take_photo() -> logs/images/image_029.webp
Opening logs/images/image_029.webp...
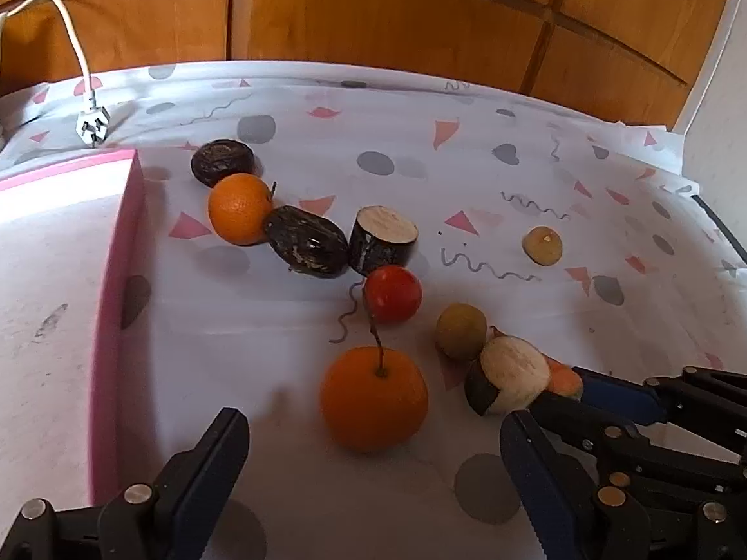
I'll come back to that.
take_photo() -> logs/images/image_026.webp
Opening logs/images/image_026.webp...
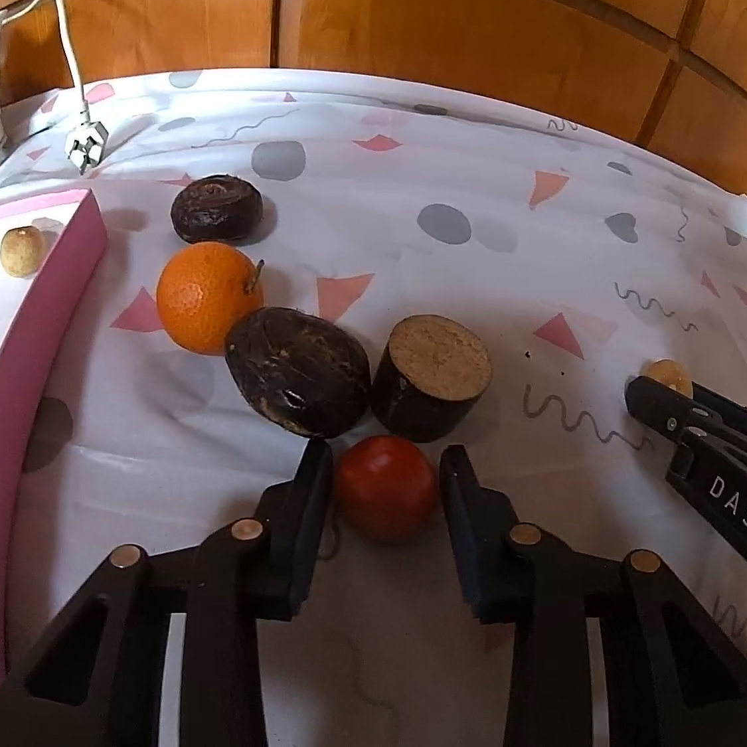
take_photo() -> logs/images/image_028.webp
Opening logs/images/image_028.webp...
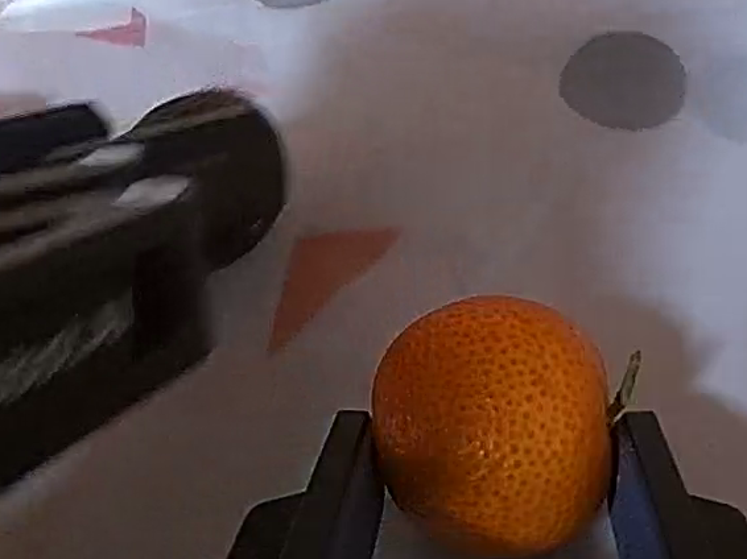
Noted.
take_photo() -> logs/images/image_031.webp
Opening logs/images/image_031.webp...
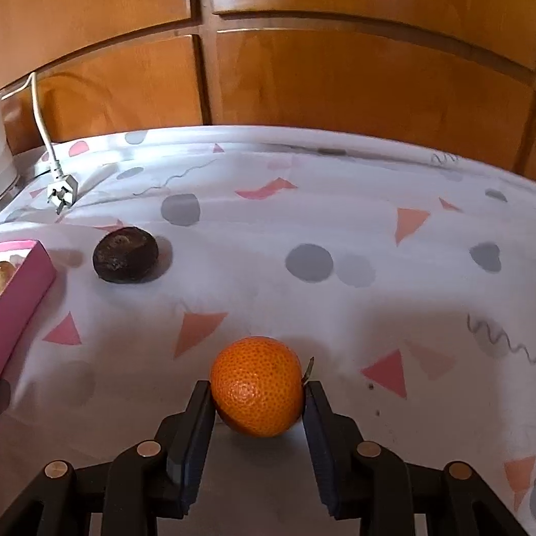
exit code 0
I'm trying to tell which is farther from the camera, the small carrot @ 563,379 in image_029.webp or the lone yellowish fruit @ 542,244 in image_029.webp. the lone yellowish fruit
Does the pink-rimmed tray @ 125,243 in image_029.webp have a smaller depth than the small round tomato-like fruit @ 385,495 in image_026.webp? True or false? false
